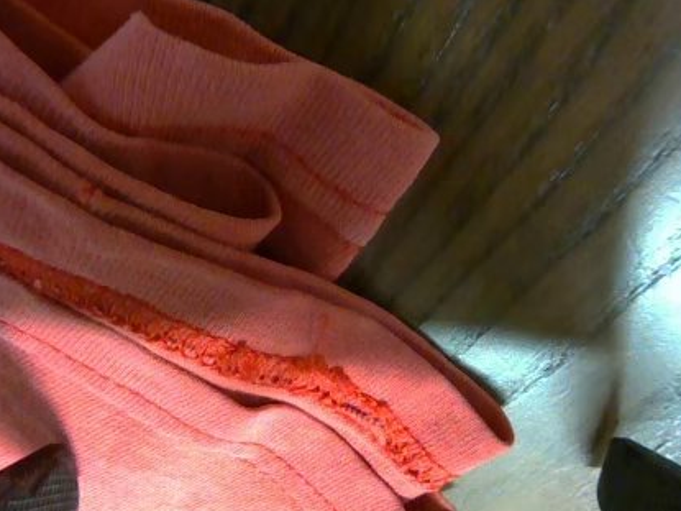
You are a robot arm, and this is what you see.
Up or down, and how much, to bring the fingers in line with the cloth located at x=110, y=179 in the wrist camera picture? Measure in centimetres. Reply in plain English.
Roughly 5.8 cm up.
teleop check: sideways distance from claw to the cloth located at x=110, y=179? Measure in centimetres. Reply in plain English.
It's 2.4 cm left.
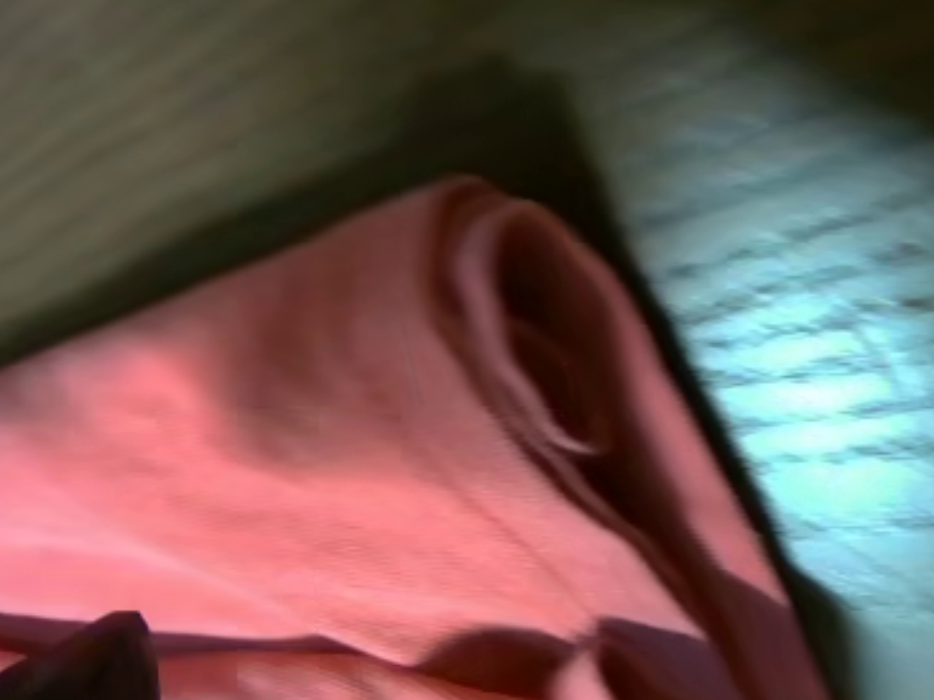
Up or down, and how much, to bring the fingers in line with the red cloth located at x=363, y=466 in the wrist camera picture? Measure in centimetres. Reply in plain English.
Roughly 1.3 cm up.
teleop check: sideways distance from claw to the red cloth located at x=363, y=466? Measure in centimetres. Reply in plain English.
It's 2.6 cm left.
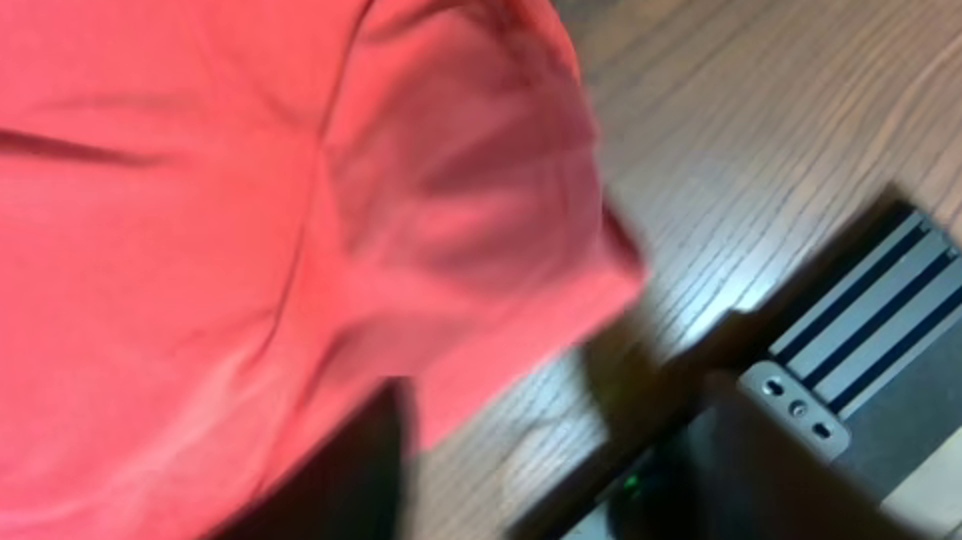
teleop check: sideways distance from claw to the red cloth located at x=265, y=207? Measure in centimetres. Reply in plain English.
It's 15.5 cm left.
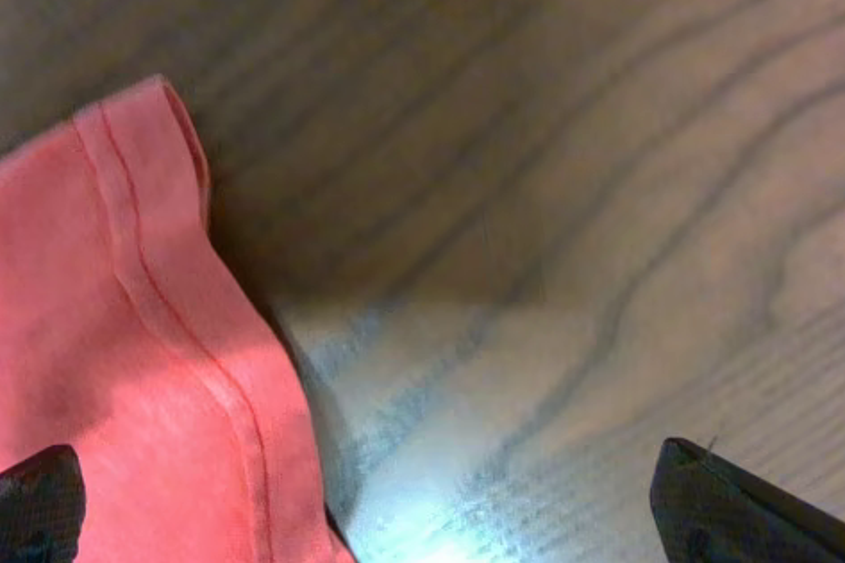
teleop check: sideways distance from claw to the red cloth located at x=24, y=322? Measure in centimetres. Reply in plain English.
It's 7.0 cm left.
